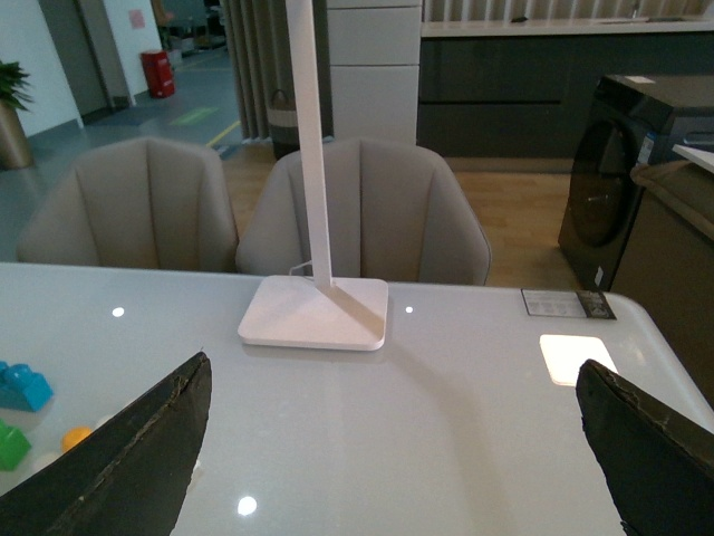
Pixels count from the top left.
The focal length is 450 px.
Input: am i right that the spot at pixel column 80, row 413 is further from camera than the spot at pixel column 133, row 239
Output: No
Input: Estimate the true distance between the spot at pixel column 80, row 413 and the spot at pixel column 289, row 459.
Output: 10.8 in
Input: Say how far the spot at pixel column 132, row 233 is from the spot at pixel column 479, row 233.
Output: 31.1 in
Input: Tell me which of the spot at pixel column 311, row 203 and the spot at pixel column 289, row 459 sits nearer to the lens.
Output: The spot at pixel column 289, row 459
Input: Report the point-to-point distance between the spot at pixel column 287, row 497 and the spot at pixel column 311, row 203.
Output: 15.5 in
